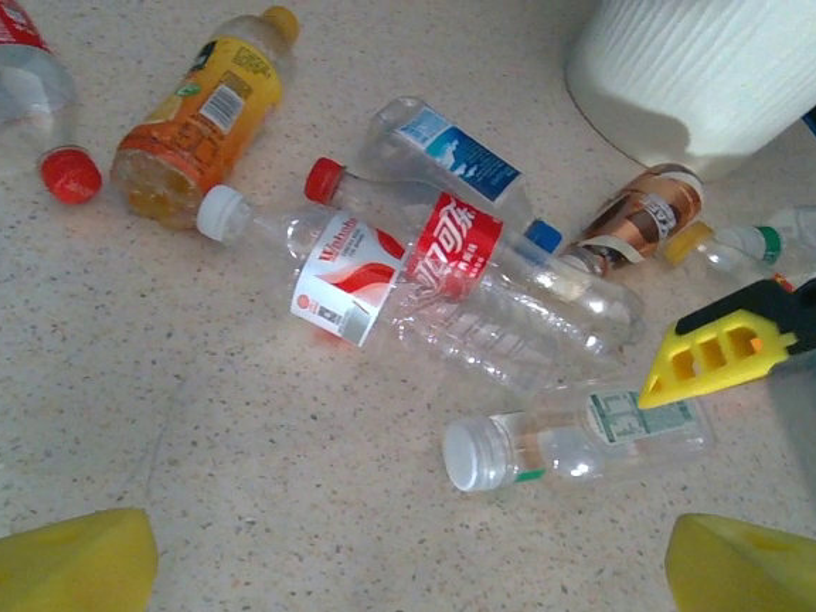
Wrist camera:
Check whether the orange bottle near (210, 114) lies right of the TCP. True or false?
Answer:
False.
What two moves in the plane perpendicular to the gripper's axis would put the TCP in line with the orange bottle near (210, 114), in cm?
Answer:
left: 12.2, up: 4.3
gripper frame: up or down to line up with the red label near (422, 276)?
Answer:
down
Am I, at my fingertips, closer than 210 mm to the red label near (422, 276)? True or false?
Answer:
False.
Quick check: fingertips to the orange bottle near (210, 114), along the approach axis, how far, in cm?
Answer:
28.9
